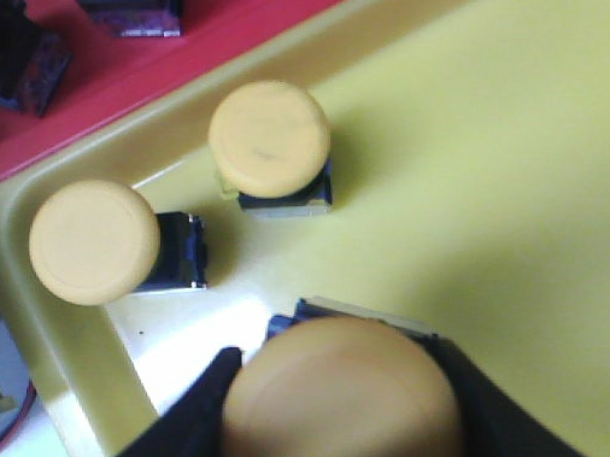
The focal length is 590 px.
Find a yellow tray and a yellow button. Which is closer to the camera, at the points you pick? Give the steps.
Yellow tray: pixel (520, 101), depth ≈ 26.2 cm
Yellow button: pixel (94, 240), depth ≈ 17.8 cm
Compare the depths: 17.8 < 26.2
Answer: yellow button
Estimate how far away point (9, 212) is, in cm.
23.1
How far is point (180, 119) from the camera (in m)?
0.243
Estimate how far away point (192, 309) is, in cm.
25.2
